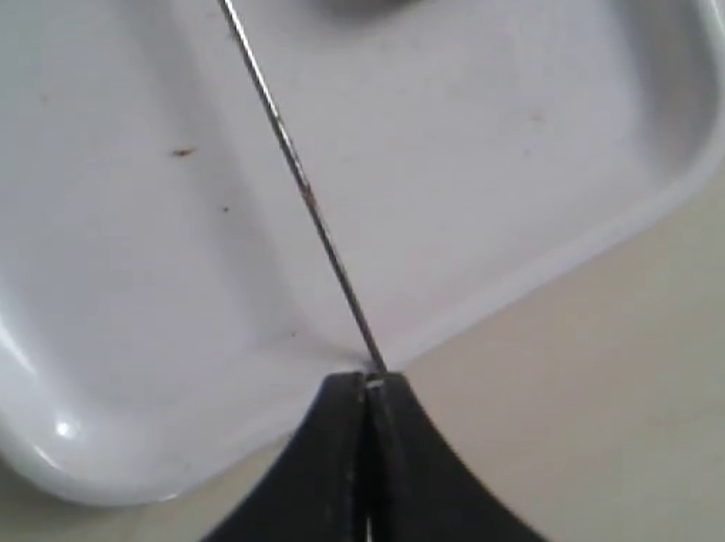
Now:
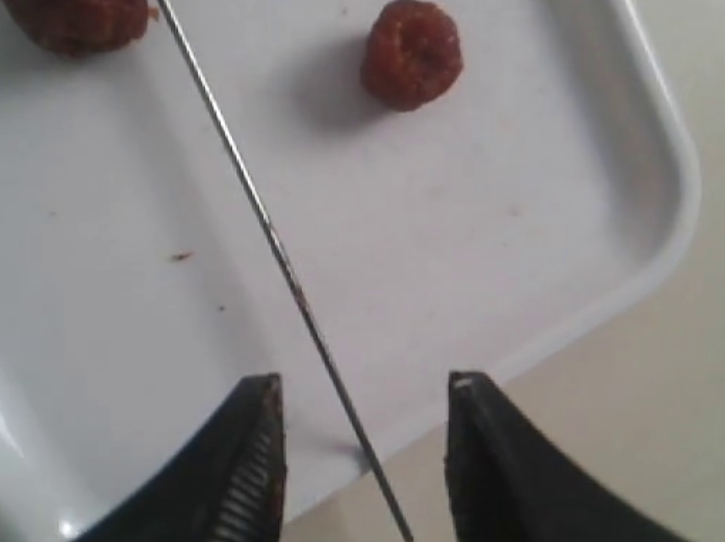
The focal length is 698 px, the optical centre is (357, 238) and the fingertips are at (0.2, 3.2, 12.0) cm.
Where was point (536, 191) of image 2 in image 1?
[563, 95]
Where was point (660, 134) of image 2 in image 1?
[701, 36]
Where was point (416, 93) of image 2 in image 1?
out of view
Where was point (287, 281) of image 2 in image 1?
[295, 178]
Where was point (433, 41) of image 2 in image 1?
out of view
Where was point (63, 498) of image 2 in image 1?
[60, 400]
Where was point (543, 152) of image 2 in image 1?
[573, 52]
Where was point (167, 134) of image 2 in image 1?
[168, 16]
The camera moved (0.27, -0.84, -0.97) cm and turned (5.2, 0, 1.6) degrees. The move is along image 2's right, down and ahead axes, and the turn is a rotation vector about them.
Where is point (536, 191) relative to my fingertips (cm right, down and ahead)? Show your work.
In image 1: (563, 95)
Lens distortion: small
Without the rotation = (563, 95) rotated by (-5.2, 0, -1.6) degrees = (557, 154)
Shift in y = 154 − 191 = -37 px
Pixels from centre = 154 − 238 = -84 px
Depth = (focal length × move down − pixels from centre × move ahead) ÷ shift = (698 × (-0.84) − (-84) × (-0.97)) ÷ (-37) = (-586.32 − 81.48) ÷ (-37) = -667.8 ÷ (-37) = 18.0 cm
Right of the camera = (x − centre x) × depth ÷ focal length = (536 − 357) × 18.0 ÷ 698 = 4.6 cm
Down from the camera = (y − centre y) × depth ÷ focal length = (191 − 238) × 18.0 ÷ 698 = -1.2 cm
Offset = (right, down, depth) − fingertips = (4.6, -1.2, 18.0) − (0.2, 3.2, 12.0) = (4.4, -4.4, 6.0) cm
Between the fingers? no
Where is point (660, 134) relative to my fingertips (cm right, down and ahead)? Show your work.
In image 1: (701, 36)
Lens distortion: small
Without the rotation = (701, 36) rotated by (-5.2, 0, -1.6) degrees = (689, 94)
Shift in y = 94 − 134 = -40 px
Pixels from centre = 94 − 238 = -144 px
Depth = (focal length × move down − pixels from centre × move ahead) ÷ shift = (698 × (-0.84) − (-144) × (-0.97)) ÷ (-40) = (-586.32 − 139.68) ÷ (-40) = -726 ÷ (-40) = 18.1 cm
Right of the camera = (x − centre x) × depth ÷ focal length = (660 − 357) × 18.1 ÷ 698 = 7.9 cm
Down from the camera = (y − centre y) × depth ÷ focal length = (134 − 238) × 18.1 ÷ 698 = -2.7 cm
Offset = (right, down, depth) − fingertips = (7.9, -2.7, 18.1) − (0.2, 3.2, 12.0) = (7.7, -5.9, 6.1) cm
Between the fingers? no
